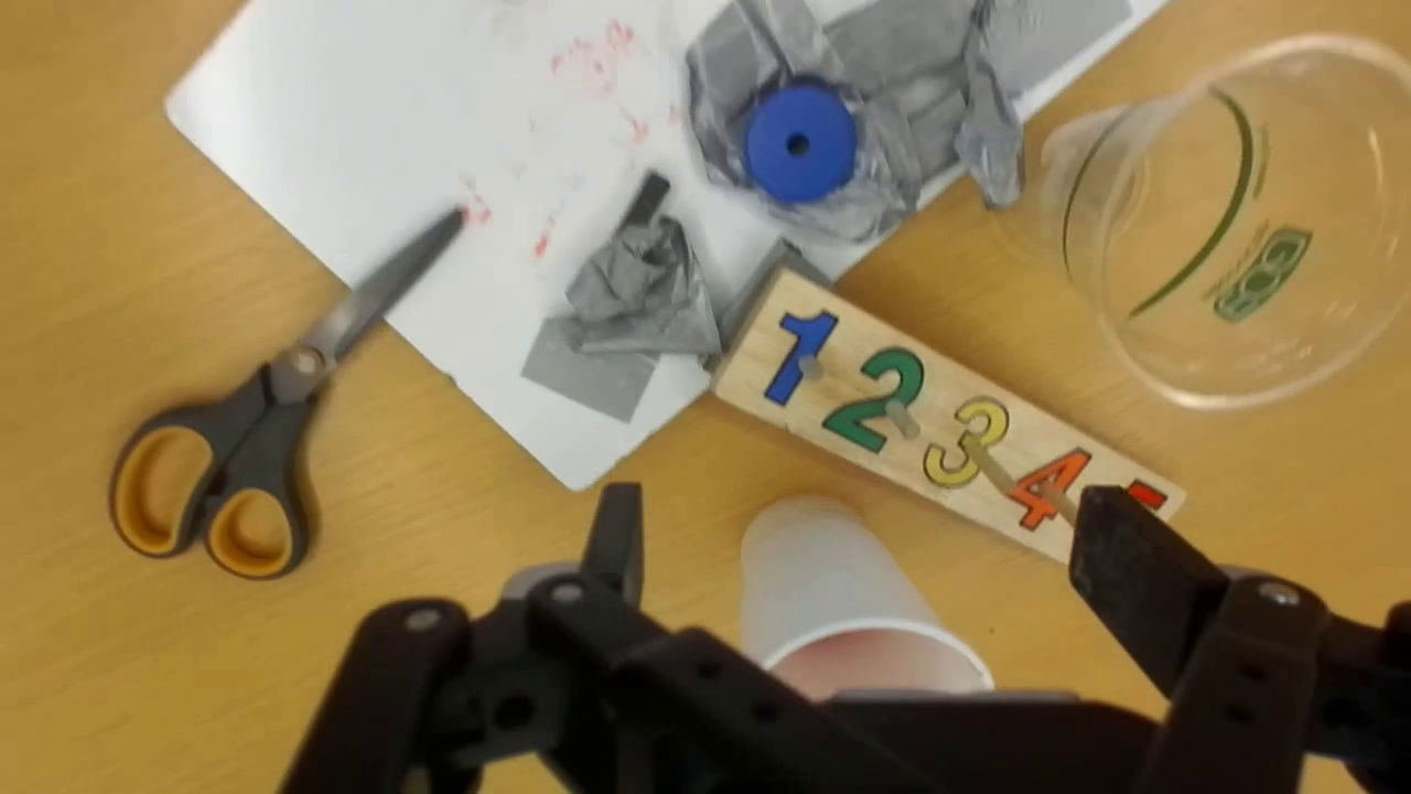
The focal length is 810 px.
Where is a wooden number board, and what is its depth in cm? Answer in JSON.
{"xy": [948, 420], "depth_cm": 32.0}
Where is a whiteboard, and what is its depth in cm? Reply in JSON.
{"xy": [441, 120], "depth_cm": 27.9}
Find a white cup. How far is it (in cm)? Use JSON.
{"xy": [821, 573], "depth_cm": 28.2}
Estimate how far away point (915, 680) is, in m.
0.306
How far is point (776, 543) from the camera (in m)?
0.319
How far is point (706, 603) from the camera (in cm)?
37.2
